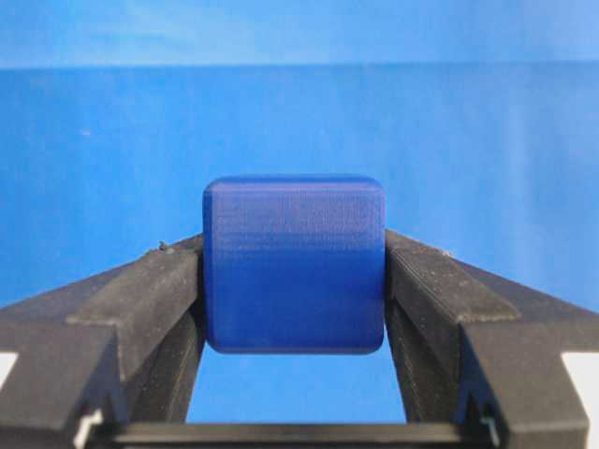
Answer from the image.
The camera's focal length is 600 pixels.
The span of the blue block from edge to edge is 41 millimeters.
